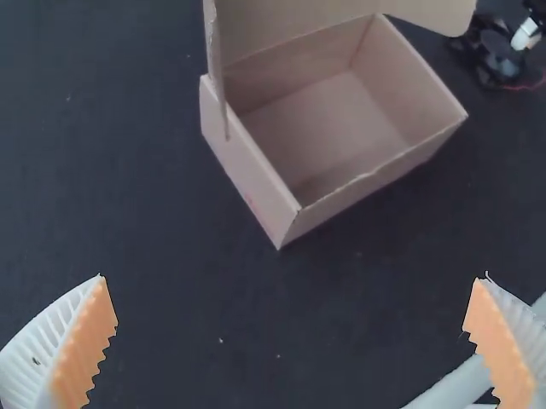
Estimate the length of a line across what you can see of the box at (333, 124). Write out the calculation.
Real size ≈ 21.6 cm
Edge pixels: (200, 124), (461, 124)
Size in pixels = 461 − 200 = 261 px
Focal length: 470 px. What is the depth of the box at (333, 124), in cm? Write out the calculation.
Depth = focal length × real size / size in pixels = 470 × 21.6 / 261 = 38.9 cm
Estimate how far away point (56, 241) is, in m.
0.350
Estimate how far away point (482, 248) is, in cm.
42.0
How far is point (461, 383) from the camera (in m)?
0.367
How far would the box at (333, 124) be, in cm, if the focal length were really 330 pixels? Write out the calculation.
Depth = focal length × real size / size in pixels = 330 × 21.6 / 261 = 27.3 cm
